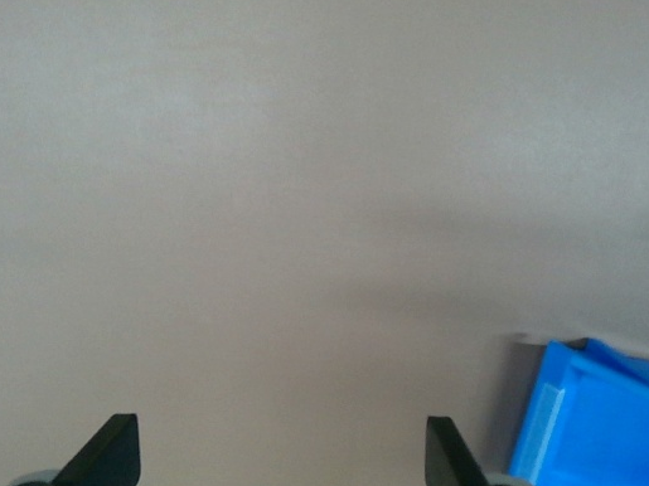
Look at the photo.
- Say the depth of pixel x=463, y=50.
- 0.553 m
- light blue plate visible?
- no
- What's the depth to pixel x=596, y=98?
- 0.565 m
